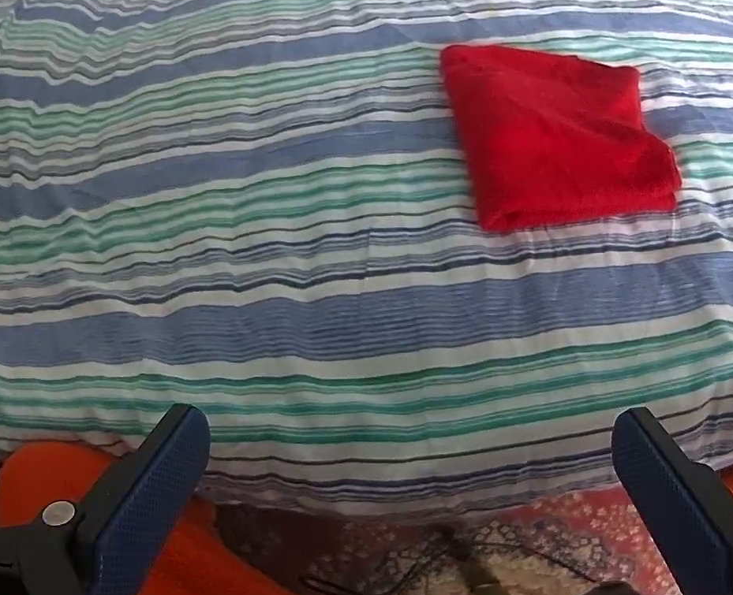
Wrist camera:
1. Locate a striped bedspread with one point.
177,190
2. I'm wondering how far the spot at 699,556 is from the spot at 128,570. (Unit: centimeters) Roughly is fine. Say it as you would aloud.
eleven centimetres
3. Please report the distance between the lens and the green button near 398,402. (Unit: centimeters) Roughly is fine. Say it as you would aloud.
can't see any green button
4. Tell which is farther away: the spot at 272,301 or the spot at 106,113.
the spot at 106,113
